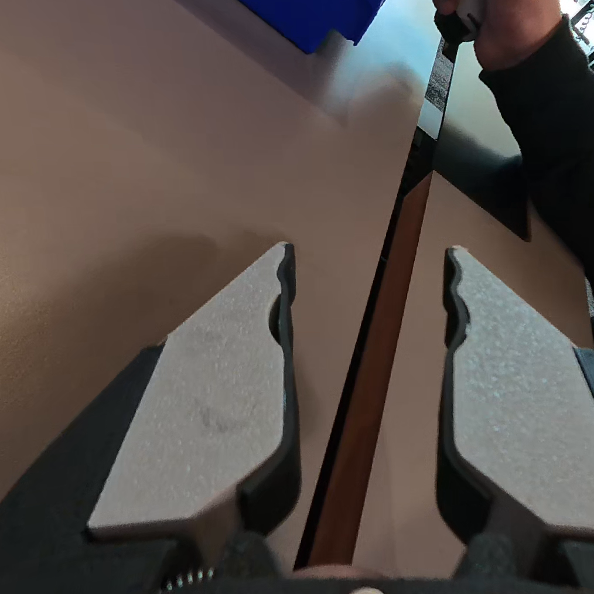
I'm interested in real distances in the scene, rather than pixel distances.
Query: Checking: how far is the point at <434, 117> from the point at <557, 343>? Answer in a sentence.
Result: The distance of the point at <434, 117> from the point at <557, 343> is about 30.0 centimeters.
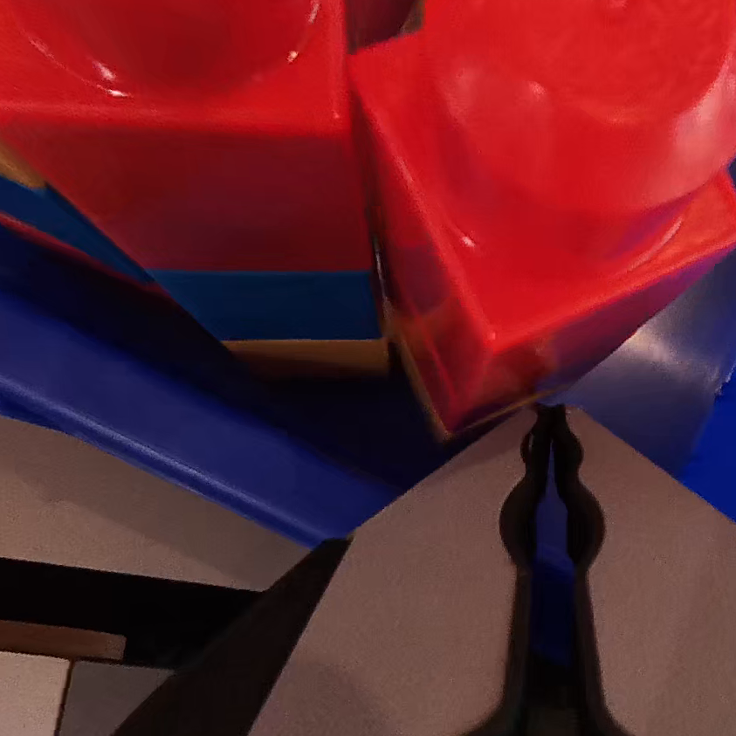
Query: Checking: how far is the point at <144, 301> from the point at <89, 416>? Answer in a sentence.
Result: The distance of the point at <144, 301> from the point at <89, 416> is about 6.2 centimeters.
